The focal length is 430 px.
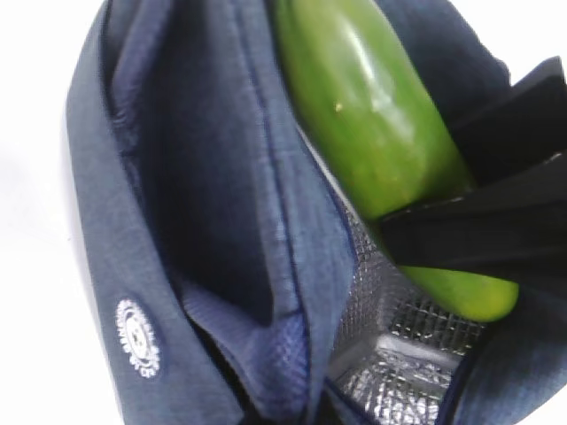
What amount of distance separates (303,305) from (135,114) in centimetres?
10.2

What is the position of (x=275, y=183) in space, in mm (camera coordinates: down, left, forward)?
(-3, 2, 104)

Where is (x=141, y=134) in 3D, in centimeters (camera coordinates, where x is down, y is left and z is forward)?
(-2.4, 5.3, 16.3)

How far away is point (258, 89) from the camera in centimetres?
10.8

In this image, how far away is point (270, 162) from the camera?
4.14 inches

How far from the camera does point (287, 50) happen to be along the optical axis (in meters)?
0.113

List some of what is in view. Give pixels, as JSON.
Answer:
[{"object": "cucumber", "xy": [371, 116]}]

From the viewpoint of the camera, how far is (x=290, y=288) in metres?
0.101

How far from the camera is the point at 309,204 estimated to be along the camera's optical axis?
107 millimetres

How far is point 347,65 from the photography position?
11.1cm

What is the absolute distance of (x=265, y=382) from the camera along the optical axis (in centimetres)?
10.3

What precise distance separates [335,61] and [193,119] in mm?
48

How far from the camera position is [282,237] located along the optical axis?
10.2cm
